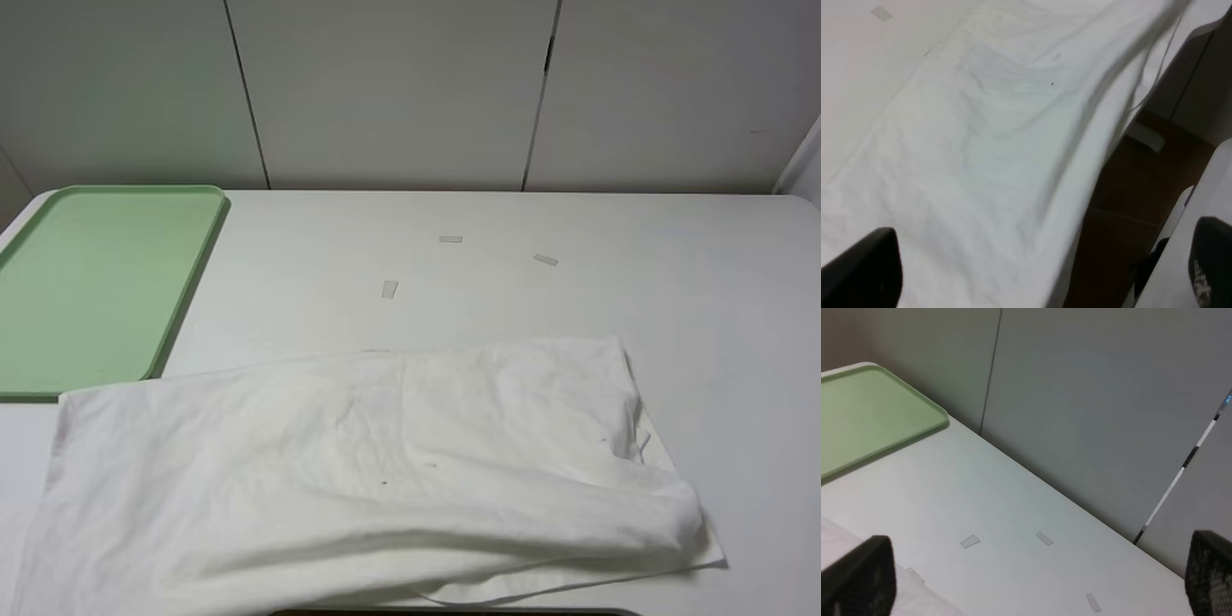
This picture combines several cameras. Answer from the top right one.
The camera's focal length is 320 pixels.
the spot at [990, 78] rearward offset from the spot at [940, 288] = 8.7 cm
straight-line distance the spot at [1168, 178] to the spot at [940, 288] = 94.0 cm
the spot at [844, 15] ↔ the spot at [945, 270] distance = 38.7 cm
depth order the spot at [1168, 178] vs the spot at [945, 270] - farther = the spot at [1168, 178]
